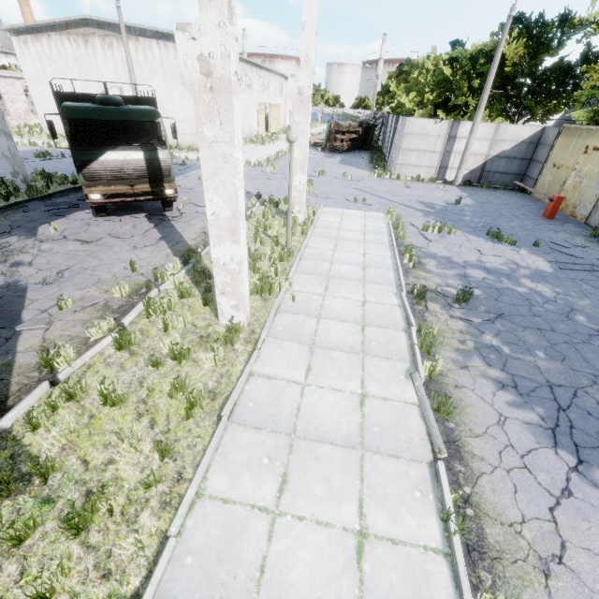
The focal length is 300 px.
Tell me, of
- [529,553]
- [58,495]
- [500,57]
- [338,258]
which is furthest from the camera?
[500,57]

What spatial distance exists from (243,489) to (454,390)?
383 cm

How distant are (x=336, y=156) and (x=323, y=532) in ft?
101

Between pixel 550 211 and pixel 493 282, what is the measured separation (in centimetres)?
941

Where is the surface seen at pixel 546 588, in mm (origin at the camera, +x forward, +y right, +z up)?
(3113, 2564, -3001)

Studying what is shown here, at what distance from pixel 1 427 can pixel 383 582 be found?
525 centimetres

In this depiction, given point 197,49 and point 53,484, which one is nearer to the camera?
point 53,484

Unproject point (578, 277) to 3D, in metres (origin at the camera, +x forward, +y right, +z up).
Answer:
(9.38, 8.75, 0.69)

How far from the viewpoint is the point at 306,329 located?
648cm

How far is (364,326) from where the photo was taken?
670cm

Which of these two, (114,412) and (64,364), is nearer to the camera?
(114,412)

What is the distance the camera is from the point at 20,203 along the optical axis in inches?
486

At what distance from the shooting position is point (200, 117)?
14.5ft

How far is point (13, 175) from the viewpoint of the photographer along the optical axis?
1356 centimetres

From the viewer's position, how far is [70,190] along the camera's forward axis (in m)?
14.4

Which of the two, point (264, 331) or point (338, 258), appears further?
point (338, 258)

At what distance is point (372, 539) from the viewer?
133 inches

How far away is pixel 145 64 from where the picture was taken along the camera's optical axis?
81.0ft

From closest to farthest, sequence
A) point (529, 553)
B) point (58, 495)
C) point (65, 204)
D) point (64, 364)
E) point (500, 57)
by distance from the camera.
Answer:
point (529, 553)
point (58, 495)
point (64, 364)
point (65, 204)
point (500, 57)

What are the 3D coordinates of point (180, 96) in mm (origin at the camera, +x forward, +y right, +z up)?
(25500, -10160, 17252)

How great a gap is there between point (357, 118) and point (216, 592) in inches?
1482

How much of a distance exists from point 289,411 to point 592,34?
2661 centimetres

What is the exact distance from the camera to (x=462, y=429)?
4637mm
